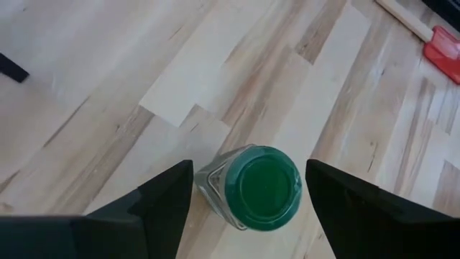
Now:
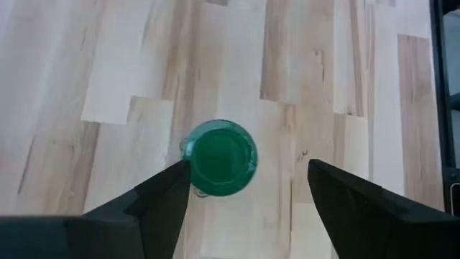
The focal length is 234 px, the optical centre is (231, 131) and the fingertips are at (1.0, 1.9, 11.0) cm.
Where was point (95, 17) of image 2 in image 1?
[195, 19]
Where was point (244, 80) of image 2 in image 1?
[302, 135]
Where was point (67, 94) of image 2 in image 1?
[137, 74]
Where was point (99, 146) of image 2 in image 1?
[143, 136]
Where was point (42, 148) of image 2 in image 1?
[89, 112]
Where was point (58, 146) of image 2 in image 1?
[106, 116]
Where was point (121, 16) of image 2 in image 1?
[217, 29]
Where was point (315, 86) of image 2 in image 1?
[360, 173]
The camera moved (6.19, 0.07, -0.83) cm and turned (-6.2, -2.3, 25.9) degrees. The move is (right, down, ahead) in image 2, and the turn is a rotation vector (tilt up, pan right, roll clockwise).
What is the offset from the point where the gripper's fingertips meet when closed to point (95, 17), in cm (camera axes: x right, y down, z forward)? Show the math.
In image 1: (195, 19)
Lens distortion: small
Without the rotation = (195, 19) rotated by (6.2, 2.3, -25.9) degrees = (150, 15)
Parallax in x = 150 - 95 = 55 px
Pixels from centre = 150 - 231 = -81 px
Depth = (focal length * move right - pixels from centre * move ahead) / parallax = (234 * 6.19 - (-81) * (-0.83)) / 55 = (1448.46 - 67.23) / 55 = 1381.23 / 55 = 25.1 cm
Right of the camera ~ -14.8 cm
Down from the camera ~ -12.4 cm
From the fingertips = (right, down, depth) - fingertips = (-14.8, -12.4, 25.1) - (1.0, 1.9, 11.0) = (-15.8, -14.3, 14.1) cm
Would closing now pinch that exact spot? no
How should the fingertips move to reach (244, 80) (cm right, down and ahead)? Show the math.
In image 1: (302, 135)
Lens distortion: small
Without the rotation = (302, 135) rotated by (6.2, 2.3, -25.9) degrees = (302, 76)
Parallax in x = 302 - 244 = 58 px
Pixels from centre = 302 - 231 = 71 px
Depth = (focal length * move right - pixels from centre * move ahead) / parallax = (234 * 6.19 - 71 * (-0.83)) / 58 = (1448.46 - (-58.93)) / 58 = 1507.39 / 58 = 26.0 cm
Right of the camera = (x - centre x) * depth / focal length = (244 - 231) * 26.0 / 234 = 1.4 cm
Down from the camera = (y - centre y) * depth / focal length = (80 - 131) * 26.0 / 234 = -5.7 cm
From the fingertips = (right, down, depth) - fingertips = (1.4, -5.7, 26.0) - (1.0, 1.9, 11.0) = (0.4, -7.6, 15.0) cm
Would closing now pinch that exact spot? no
